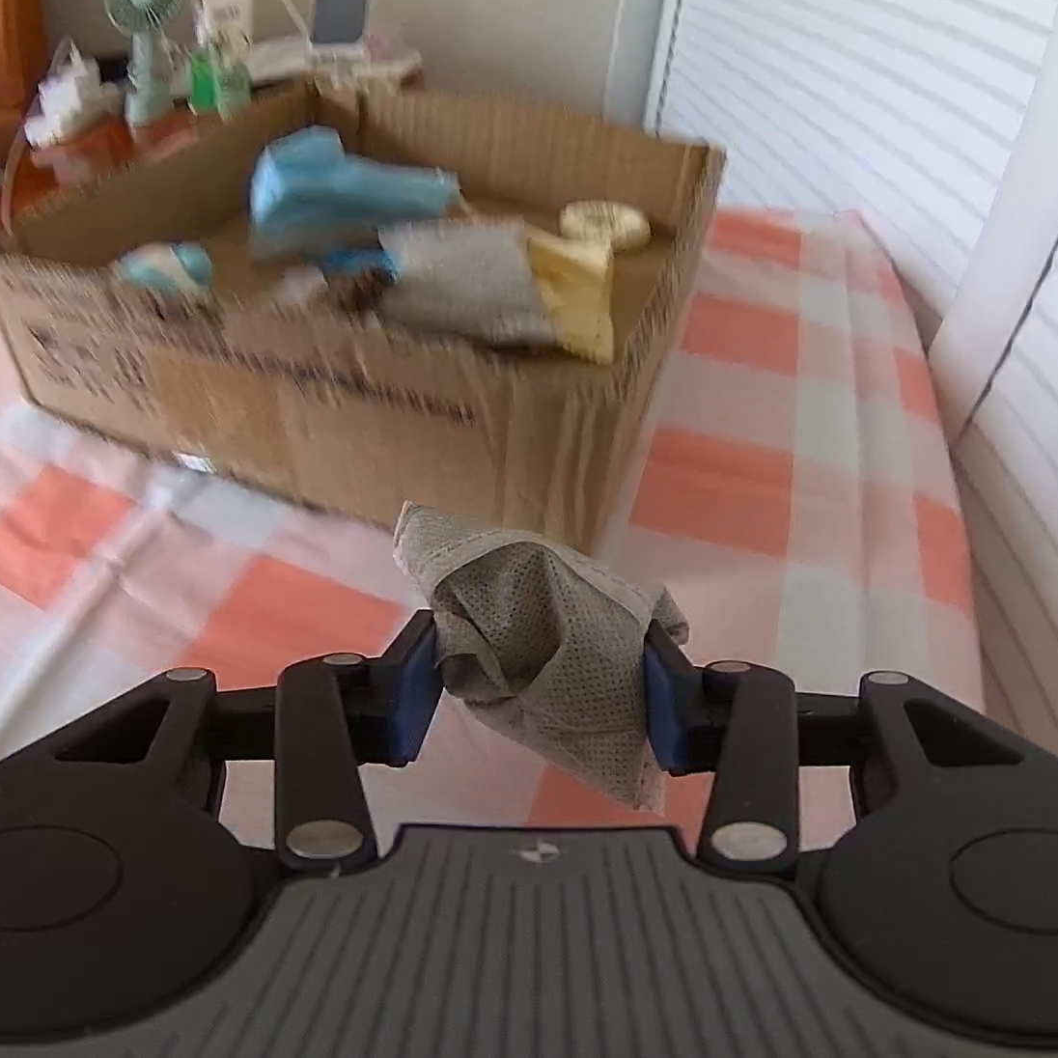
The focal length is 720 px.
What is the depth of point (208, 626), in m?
0.198
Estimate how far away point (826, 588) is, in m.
0.224
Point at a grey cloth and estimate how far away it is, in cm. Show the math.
Location: (549, 654)
Opposite edges: (499, 732), (577, 552)
Size in the image = sqrt((577 - 499)**2 + (732 - 552)**2) = 196 px
True size ~ 3.9 cm
Distance from the camera = focal length * true size / size in the image = 720 * 3.9 / 196 = 14.3 cm
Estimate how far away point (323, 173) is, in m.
0.285
